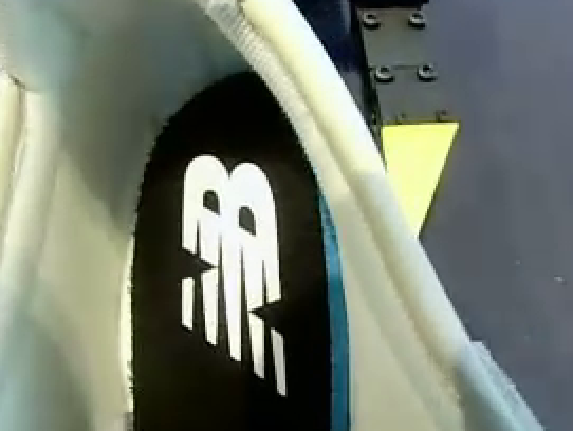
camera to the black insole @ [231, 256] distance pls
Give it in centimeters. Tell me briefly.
Somewhere near 11.2 cm.
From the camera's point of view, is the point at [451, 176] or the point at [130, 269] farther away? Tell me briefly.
Farther: the point at [451, 176]
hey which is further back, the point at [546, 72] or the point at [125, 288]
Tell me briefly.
The more distant is the point at [546, 72].
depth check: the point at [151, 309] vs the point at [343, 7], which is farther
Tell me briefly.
That's the point at [343, 7].
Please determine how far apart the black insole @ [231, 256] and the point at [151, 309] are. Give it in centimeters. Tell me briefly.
About 2.7 cm apart.
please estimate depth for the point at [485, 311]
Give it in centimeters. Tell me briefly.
Roughly 12.7 cm from the viewpoint.
